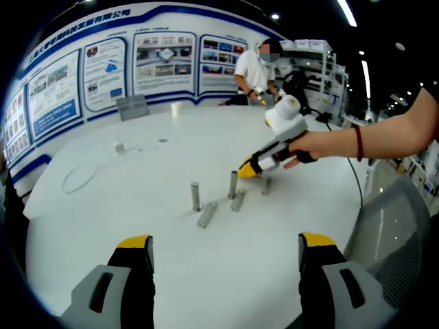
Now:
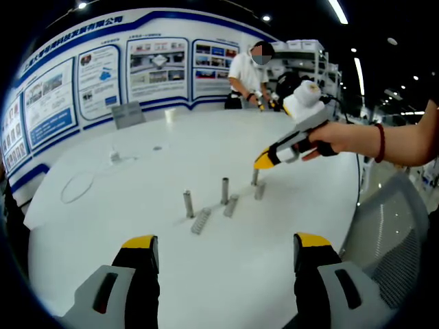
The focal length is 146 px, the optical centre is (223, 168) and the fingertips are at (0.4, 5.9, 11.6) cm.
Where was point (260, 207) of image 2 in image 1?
[267, 202]
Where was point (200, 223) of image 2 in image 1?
[207, 216]
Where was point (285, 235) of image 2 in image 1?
[292, 232]
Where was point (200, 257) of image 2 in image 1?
[206, 252]
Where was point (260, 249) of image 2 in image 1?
[266, 245]
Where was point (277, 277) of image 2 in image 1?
[281, 275]
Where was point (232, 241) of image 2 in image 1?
[239, 236]
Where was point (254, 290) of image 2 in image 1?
[259, 288]
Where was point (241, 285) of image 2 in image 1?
[245, 282]
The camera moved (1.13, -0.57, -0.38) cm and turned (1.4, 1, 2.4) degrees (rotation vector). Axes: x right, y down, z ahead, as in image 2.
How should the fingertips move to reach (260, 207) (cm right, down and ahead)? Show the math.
Match in image 1: (267, 202)
Lens distortion: small
With the camera's turn undone = (267, 202) rotated by (-1.4, -1, -2.4) degrees = (266, 204)
Parallax in x = 266 − 260 = 6 px, too small to triangulate
Depth by eye ≈ 27.5 cm
Right of the camera ≈ 7.3 cm
Down from the camera ≈ 7.8 cm
Offset = (right, down, depth) − fingertips = (7.3, 7.8, 27.5) − (0.4, 5.9, 11.6) = (6.9, 1.9, 15.9) cm
Between the fingers? no
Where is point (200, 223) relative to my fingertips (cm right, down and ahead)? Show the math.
Match in image 1: (207, 216)
Lens distortion: small
With the camera's turn undone = (207, 216) rotated by (-1.4, -1, -2.4) degrees = (206, 221)
Parallax in x = 206 − 200 = 6 px, too small to triangulate
Depth by eye ≈ 23.7 cm
Right of the camera ≈ -3.9 cm
Down from the camera ≈ 9.5 cm
Offset = (right, down, depth) − fingertips = (-3.9, 9.5, 23.7) − (0.4, 5.9, 11.6) = (-4.3, 3.6, 12.1) cm
Between the fingers? no
